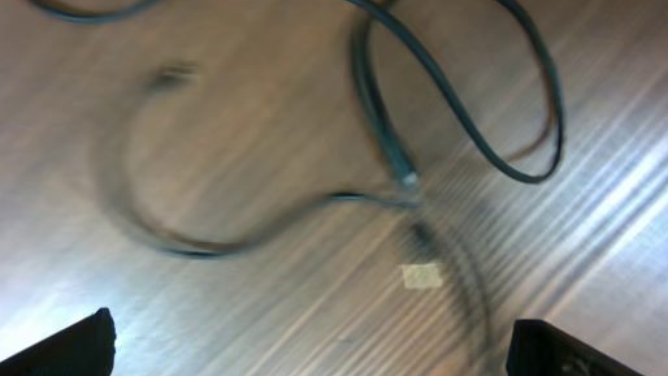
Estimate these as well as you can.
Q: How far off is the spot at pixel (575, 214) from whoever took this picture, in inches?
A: 13.0in
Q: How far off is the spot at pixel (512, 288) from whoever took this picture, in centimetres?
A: 33.3cm
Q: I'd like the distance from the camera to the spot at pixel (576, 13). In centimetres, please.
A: 31.5cm
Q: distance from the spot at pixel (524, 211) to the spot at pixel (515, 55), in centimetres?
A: 11.8cm
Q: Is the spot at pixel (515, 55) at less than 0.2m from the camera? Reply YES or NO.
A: NO
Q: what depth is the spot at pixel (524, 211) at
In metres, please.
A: 0.328m
